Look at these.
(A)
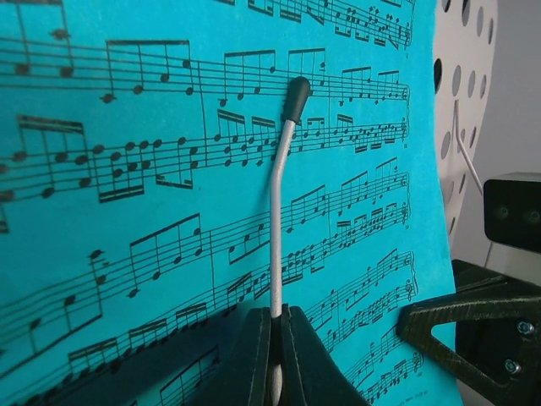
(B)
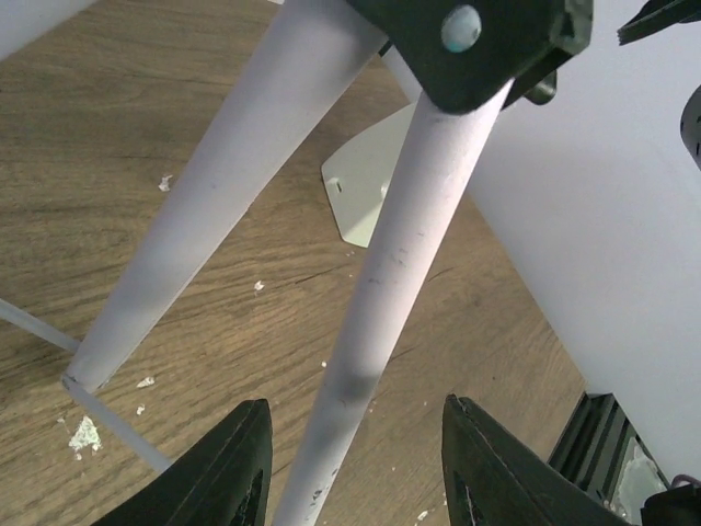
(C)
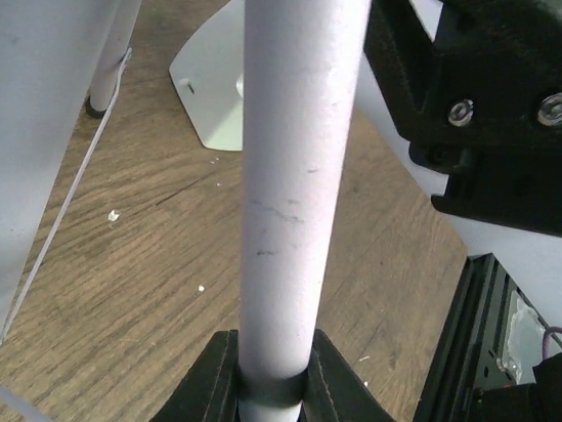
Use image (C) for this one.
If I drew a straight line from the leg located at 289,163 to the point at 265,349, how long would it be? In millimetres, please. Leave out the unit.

34

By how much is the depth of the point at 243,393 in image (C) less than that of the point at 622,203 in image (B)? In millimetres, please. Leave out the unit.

560

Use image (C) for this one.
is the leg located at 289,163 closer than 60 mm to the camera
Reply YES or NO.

YES

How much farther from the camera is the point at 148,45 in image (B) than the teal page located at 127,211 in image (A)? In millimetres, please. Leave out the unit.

344

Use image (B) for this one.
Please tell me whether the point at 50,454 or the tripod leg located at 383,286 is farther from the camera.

point at 50,454

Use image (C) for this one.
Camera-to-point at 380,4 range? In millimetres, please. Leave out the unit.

81

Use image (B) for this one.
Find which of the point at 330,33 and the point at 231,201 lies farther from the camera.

point at 231,201

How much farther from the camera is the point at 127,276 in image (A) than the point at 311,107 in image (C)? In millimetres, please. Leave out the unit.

25

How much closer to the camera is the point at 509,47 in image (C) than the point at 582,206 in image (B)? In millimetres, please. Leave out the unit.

584

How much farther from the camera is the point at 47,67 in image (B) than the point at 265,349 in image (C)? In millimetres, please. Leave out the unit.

265

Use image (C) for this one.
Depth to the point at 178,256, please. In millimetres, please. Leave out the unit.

309

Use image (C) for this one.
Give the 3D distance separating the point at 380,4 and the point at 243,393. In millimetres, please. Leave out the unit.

78

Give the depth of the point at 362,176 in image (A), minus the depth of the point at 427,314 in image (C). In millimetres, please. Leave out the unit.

-352

